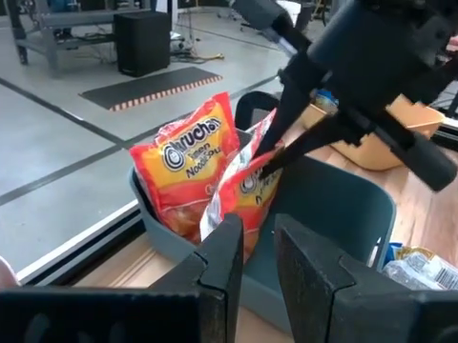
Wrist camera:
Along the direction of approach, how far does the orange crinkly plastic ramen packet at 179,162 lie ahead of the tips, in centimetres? About 15 cm, forward only.
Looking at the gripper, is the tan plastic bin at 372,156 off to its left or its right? Right for the tan plastic bin at 372,156.
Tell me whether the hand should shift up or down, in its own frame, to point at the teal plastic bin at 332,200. It's down in the gripper's frame.
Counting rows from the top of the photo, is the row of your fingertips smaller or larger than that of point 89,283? The row number is smaller for the fingertips.
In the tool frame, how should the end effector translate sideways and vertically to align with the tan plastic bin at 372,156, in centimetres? You'd move 19 cm right and 7 cm down.
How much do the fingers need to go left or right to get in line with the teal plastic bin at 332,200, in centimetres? About 9 cm right.
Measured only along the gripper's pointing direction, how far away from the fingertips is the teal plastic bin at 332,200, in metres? About 0.18 m.
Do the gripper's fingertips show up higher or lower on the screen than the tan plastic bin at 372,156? The gripper's fingertips are lower in the image.
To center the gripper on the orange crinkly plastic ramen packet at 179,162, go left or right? From what I can see, left.
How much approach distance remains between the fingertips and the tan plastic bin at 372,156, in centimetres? 33 cm or so.
